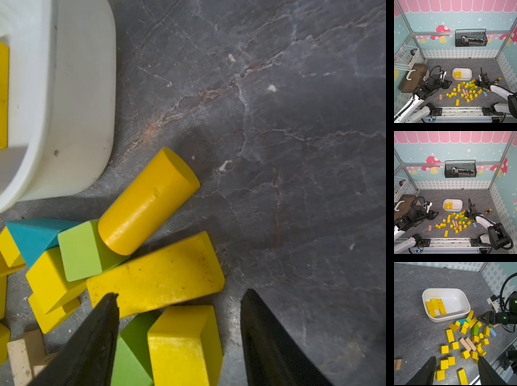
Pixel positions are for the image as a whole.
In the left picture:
1. How far do I need to slide sideways to line up with the yellow cube at pixel column 183, row 345? In centimetres, please.
0.3 cm right.
